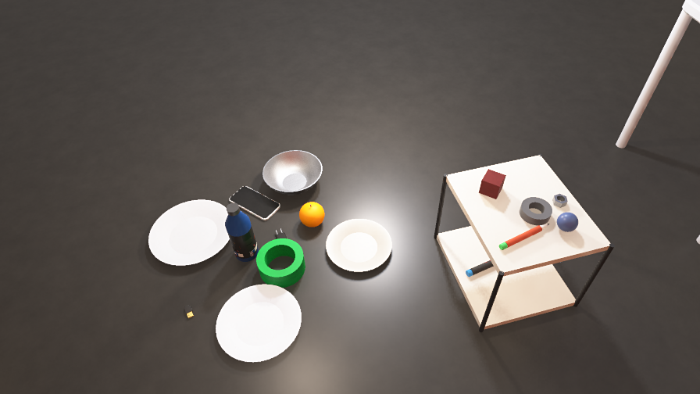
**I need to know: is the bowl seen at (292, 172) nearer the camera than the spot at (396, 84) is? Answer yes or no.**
yes

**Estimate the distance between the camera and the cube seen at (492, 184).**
Estimated at 3.3 ft.

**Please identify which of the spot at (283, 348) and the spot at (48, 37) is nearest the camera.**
The spot at (283, 348), it seems.

